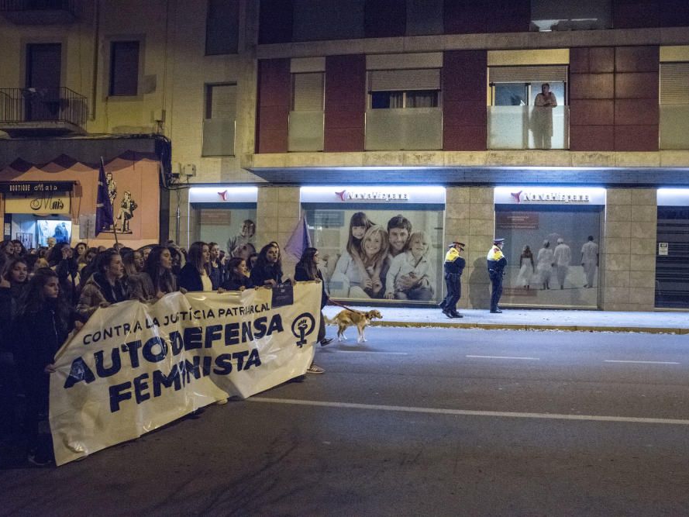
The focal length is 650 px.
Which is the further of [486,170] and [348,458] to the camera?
[486,170]

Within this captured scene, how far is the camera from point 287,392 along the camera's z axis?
758 cm

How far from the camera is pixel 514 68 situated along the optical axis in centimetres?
1748

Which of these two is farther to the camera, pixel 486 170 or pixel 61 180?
pixel 61 180

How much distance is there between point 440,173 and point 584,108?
4089 mm

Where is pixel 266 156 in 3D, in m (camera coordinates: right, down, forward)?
(-2.15, -2.81, 18.18)

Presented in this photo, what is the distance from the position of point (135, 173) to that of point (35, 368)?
15590 mm

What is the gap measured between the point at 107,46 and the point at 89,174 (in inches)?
161

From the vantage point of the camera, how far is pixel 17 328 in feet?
17.2

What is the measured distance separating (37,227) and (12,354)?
1737 centimetres

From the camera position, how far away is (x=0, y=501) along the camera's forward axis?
4.41 m

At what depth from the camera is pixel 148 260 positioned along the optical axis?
772 centimetres

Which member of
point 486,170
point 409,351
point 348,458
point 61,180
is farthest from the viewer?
point 61,180

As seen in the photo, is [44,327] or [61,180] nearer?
[44,327]

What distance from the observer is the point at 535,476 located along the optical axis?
15.8 ft

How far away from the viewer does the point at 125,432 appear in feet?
18.8

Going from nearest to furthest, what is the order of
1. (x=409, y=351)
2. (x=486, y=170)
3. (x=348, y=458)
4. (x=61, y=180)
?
(x=348, y=458) < (x=409, y=351) < (x=486, y=170) < (x=61, y=180)

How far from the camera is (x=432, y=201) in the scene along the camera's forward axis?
18.5m

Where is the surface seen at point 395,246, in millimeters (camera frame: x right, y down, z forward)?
(1474, -357, 18804)

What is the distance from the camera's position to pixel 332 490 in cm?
456

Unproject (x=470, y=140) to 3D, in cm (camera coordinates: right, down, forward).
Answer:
(340, -317, 1757)

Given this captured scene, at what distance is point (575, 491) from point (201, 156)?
672 inches

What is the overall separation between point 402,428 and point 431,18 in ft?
47.8
